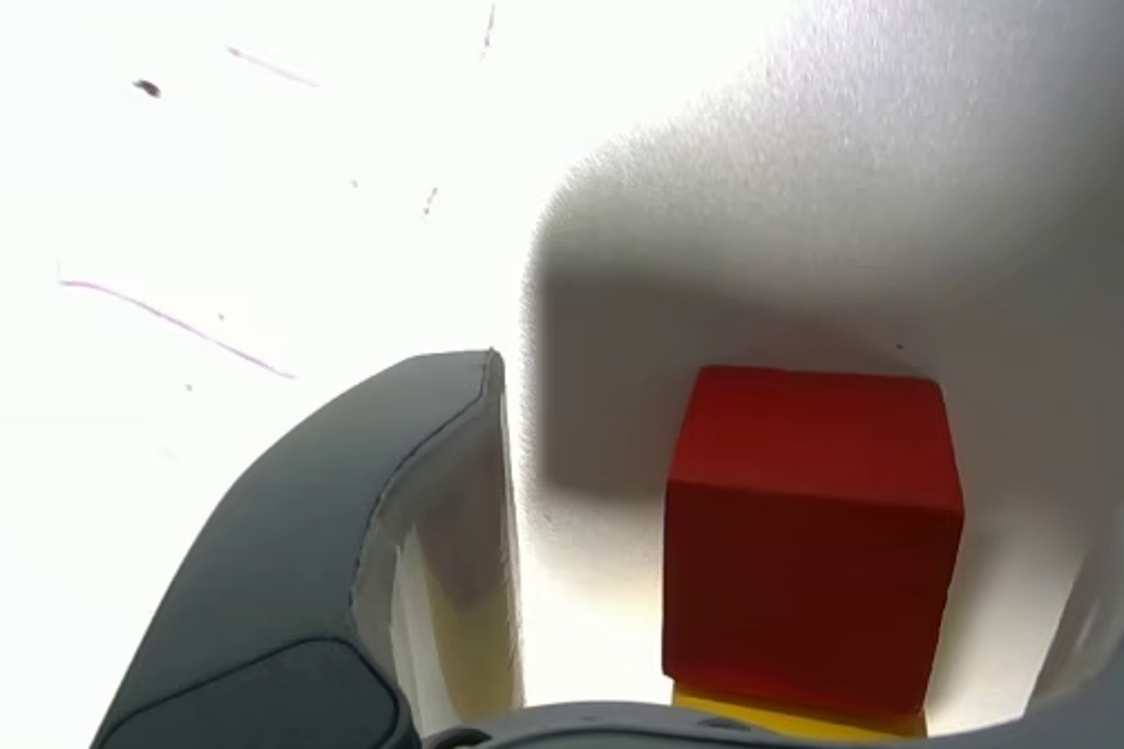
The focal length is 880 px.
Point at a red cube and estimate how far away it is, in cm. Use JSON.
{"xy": [812, 539], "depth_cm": 12.4}
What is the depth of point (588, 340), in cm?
16.4
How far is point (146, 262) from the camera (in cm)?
19.0
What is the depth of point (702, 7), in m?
0.130
